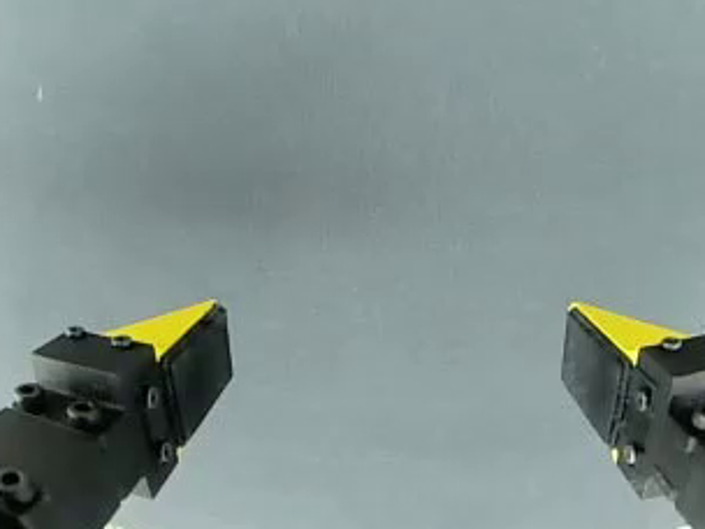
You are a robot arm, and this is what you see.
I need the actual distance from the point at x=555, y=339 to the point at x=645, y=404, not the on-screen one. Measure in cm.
About 27.5 cm
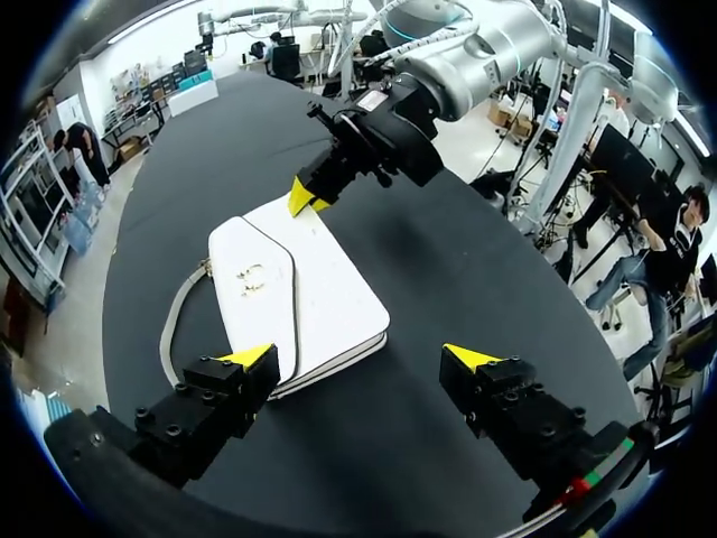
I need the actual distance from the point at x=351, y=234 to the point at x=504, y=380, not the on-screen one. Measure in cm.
About 26.8 cm
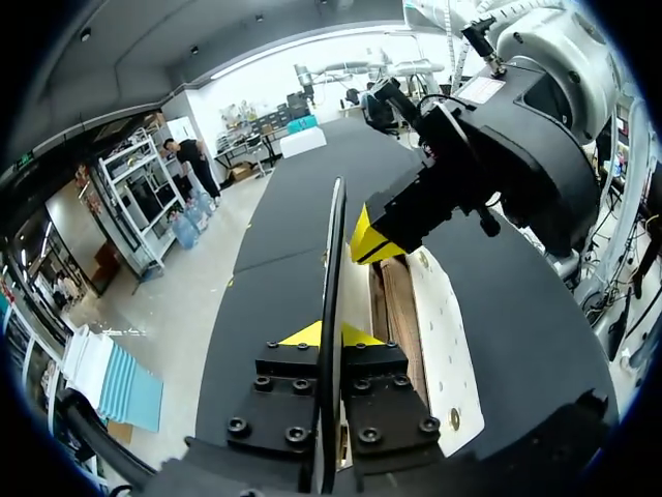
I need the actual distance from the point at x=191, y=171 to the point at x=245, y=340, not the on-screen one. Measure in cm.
About 423.1 cm
